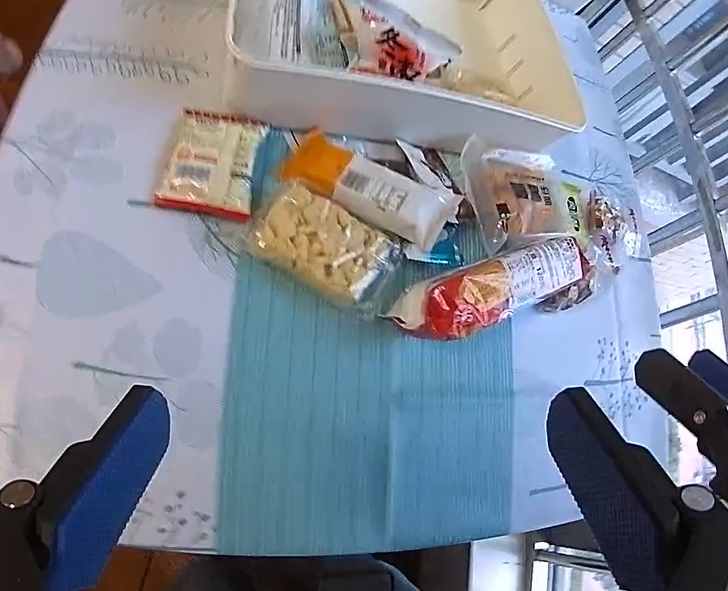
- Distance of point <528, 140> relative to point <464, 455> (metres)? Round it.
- About 0.27 metres
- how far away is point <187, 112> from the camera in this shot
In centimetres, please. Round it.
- About 35 centimetres
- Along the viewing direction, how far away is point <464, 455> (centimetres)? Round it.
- About 37 centimetres
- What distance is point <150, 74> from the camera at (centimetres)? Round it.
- About 35 centimetres
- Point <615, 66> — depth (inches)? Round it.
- About 27 inches
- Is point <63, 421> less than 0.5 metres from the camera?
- Yes
